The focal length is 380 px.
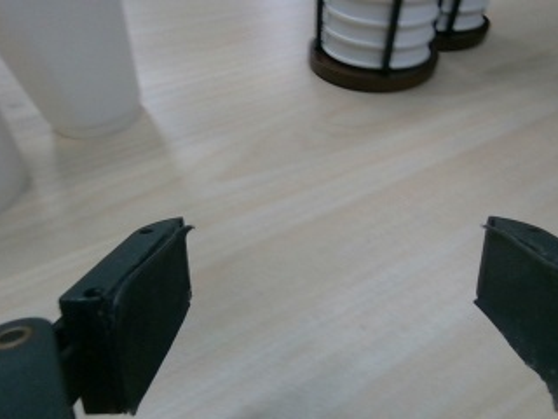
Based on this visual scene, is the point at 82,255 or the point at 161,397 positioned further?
the point at 82,255

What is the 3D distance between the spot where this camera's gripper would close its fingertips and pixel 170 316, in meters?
0.05

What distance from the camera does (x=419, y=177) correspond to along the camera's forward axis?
21.6cm

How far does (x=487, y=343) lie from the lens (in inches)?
5.72

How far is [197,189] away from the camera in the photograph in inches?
8.46

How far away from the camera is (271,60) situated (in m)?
0.32

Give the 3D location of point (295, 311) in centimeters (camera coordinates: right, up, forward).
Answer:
(0.7, -4.3, 16.0)

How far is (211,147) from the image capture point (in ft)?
0.79

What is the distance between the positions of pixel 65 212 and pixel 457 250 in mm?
202

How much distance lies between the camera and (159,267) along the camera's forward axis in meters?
0.08

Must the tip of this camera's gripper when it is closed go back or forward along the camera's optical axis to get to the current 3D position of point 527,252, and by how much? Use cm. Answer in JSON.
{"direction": "back", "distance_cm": 3.6}

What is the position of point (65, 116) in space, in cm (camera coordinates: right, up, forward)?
(-12.9, 5.6, 23.7)

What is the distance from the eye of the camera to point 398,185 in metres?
0.21

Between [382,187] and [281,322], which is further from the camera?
[382,187]

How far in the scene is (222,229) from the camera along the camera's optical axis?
19.3cm

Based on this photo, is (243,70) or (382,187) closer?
(382,187)

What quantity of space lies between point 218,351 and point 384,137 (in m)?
0.17

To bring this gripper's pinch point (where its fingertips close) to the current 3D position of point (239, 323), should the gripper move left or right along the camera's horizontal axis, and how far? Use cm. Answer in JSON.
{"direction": "left", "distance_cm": 3.3}

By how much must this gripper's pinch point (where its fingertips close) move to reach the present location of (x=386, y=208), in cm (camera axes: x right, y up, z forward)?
(4.0, 0.8, 8.7)

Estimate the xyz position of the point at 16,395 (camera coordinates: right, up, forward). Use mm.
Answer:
(-34, -24, 51)

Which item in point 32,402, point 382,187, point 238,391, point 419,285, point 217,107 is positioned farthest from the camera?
point 217,107

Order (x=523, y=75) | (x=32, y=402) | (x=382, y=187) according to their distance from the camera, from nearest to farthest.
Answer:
(x=32, y=402)
(x=382, y=187)
(x=523, y=75)

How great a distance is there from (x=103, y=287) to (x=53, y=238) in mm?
149

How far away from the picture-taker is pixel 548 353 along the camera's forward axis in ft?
0.23

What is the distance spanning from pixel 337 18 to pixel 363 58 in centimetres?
3.4

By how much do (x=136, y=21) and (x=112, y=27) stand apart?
0.19 meters

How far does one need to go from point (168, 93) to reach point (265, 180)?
0.12m
